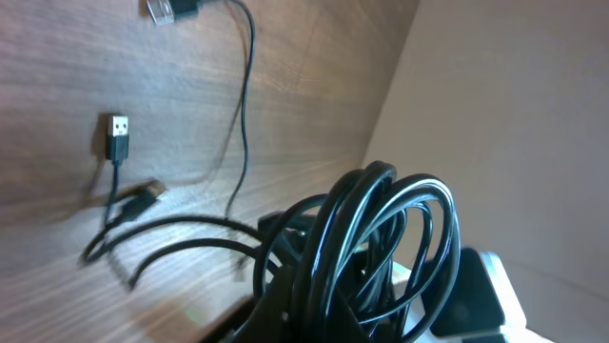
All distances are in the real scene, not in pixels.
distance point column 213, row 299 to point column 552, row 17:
0.814 m
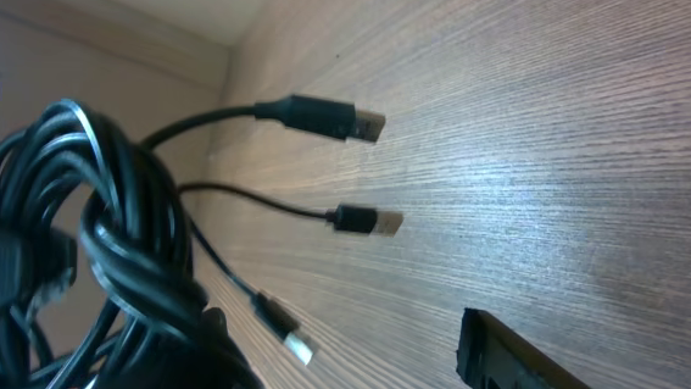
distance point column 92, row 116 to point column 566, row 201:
0.195 m
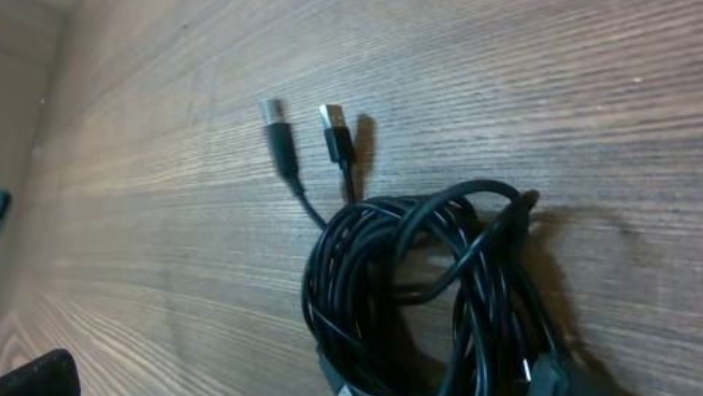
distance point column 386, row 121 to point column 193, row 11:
0.283 m
